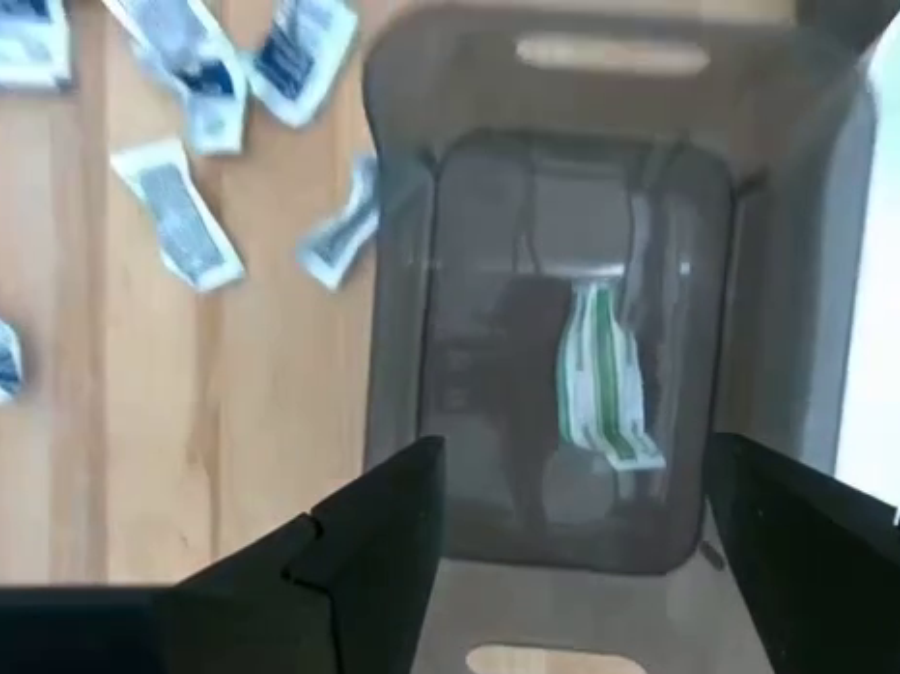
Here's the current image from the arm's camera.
Question: To grab the white printed paper packet at (599, 385), do I steer left or right? Return JSON.
Answer: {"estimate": "right"}

Question: If the gripper moves 0.32 meters in the direction it points, is it still short of the white printed paper packet at (599, 385), or not? Return JSON.
Answer: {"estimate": false}

Question: Please report the left/right offset of the small white packet at (199, 257) from the gripper. I need it in m. Return JSON. Use signs: + is right.
Answer: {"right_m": -0.137}

Question: Estimate the left/right move needed to align the gripper with the thin white packet at (333, 242). I need it in m. Return JSON. Count right as positive.
Answer: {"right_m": -0.083}

Question: Along the direction of approach, how far does the thin white packet at (333, 242) lie ahead of the tips? I need it in m. Return JSON.
Answer: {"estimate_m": 0.153}

Question: How far in front of the end effector tip, along its axis, is the small white packet at (199, 257)? I need it in m. Return JSON.
Answer: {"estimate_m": 0.151}

